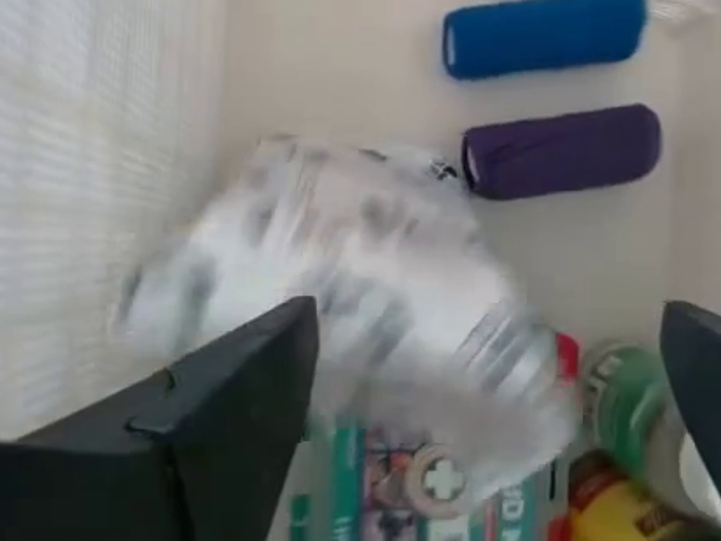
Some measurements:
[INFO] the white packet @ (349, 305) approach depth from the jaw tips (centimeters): 6
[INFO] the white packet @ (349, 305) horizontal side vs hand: left
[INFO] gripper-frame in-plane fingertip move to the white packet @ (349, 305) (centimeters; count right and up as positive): (-4, -3)
